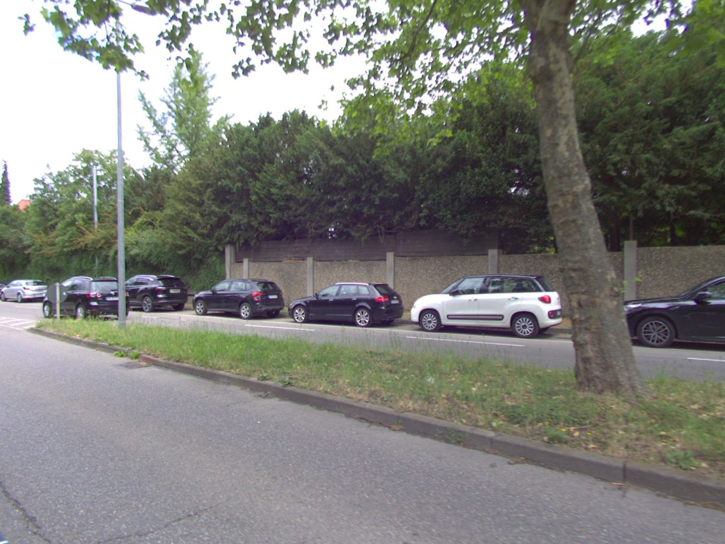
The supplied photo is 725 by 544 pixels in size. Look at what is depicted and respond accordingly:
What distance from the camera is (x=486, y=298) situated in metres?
12.8

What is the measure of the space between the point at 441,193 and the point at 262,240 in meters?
11.6

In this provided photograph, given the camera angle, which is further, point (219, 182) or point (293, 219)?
point (219, 182)

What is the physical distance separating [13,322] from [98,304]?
304cm

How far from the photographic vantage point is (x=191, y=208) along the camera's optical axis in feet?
74.8

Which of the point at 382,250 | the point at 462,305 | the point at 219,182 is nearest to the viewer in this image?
the point at 462,305

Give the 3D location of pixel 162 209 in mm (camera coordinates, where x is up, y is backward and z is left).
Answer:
(3609, -26916, 11829)

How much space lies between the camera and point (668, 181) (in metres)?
15.4

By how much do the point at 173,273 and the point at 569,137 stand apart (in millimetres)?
23836

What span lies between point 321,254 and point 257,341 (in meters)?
12.0

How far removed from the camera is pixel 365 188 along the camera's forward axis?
59.8 feet

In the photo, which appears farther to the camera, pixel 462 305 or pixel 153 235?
pixel 153 235

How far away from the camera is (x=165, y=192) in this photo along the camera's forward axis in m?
26.7

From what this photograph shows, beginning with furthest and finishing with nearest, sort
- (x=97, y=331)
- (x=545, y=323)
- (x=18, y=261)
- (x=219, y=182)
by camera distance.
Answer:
(x=18, y=261), (x=219, y=182), (x=545, y=323), (x=97, y=331)

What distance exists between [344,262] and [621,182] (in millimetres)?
10167

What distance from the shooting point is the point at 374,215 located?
19916 mm

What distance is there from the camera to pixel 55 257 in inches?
1213

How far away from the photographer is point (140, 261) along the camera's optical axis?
26448 mm

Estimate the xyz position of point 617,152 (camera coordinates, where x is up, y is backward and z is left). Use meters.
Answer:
(3.25, -13.56, -7.10)

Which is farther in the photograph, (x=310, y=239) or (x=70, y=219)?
(x=70, y=219)

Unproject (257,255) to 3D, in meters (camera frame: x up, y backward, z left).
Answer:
(0.78, -22.80, 5.19)

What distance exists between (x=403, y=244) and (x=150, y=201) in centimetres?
1693

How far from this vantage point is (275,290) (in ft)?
59.5
